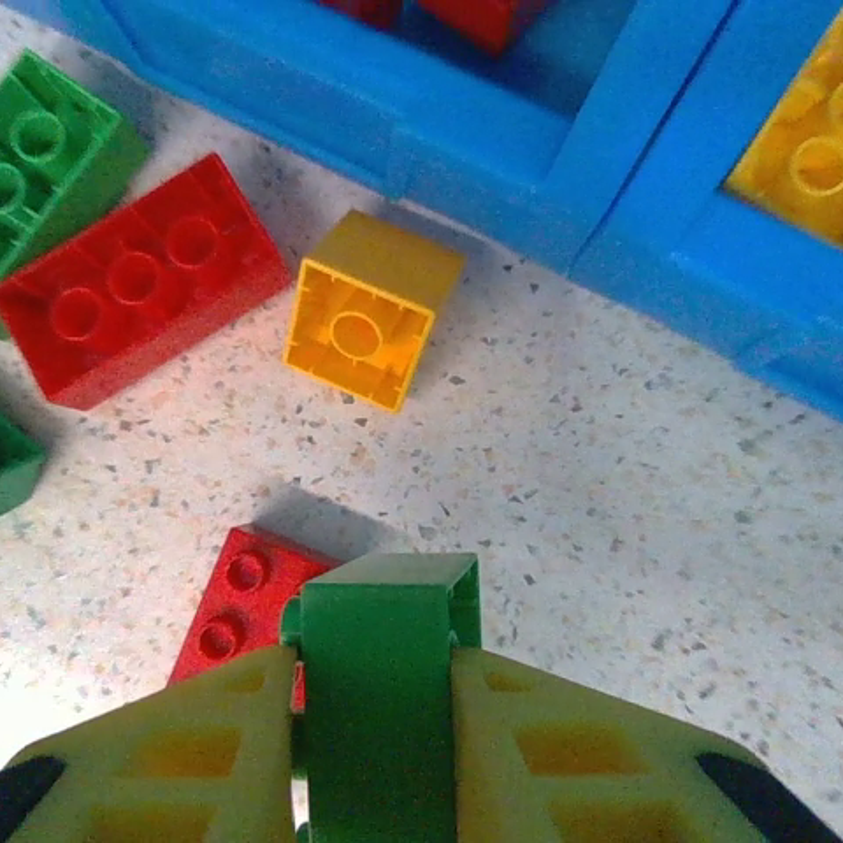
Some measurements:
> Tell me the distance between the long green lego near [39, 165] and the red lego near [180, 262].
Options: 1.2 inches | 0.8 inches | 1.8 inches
1.8 inches
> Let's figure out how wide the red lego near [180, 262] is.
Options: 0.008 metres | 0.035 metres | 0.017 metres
0.035 metres
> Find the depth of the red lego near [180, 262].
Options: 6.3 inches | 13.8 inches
6.3 inches
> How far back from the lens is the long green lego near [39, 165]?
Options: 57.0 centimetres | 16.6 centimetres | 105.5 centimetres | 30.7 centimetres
16.6 centimetres
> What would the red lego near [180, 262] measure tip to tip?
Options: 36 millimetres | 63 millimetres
63 millimetres
